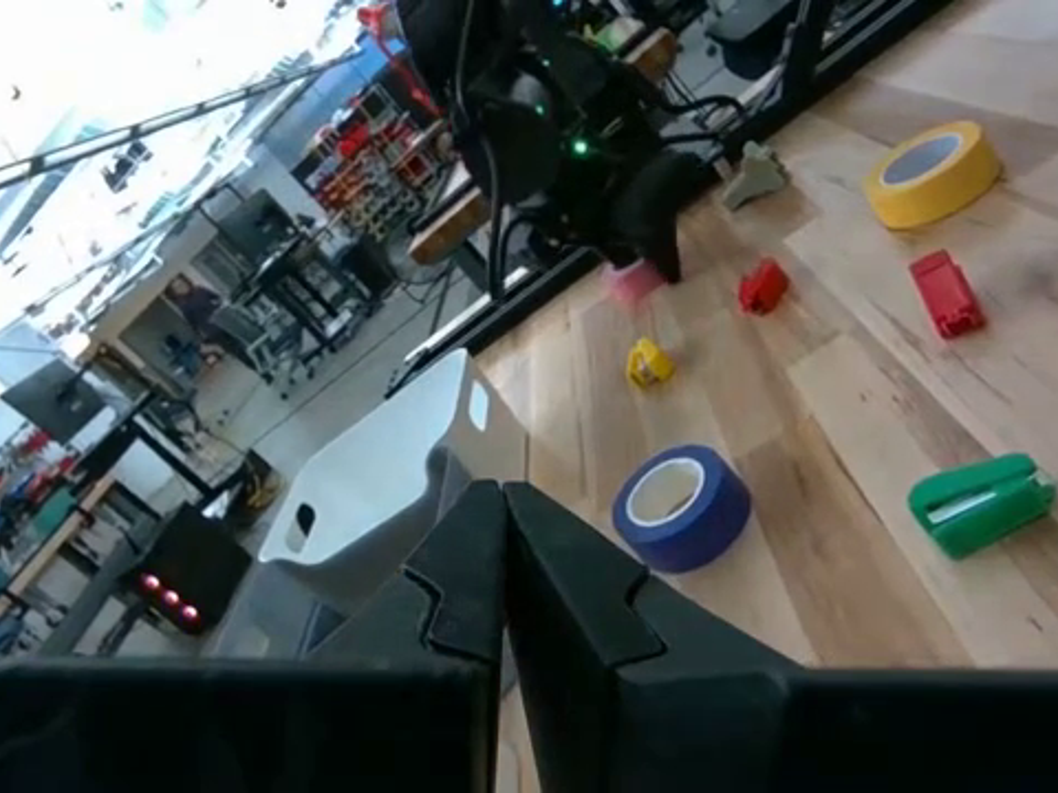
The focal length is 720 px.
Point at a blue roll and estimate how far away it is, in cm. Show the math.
Pixel: (682, 507)
Endpoints: (642, 469), (725, 551)
Apparent span = √((725 − 642)² + (551 − 469)²) = 117 px
True span ≈ 6.0 cm
Distance = focal length × true span / apparent span = 720 × 6.0 / 117 = 36.9 cm
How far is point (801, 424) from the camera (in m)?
0.351
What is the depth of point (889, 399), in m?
0.322
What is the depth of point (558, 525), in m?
0.088
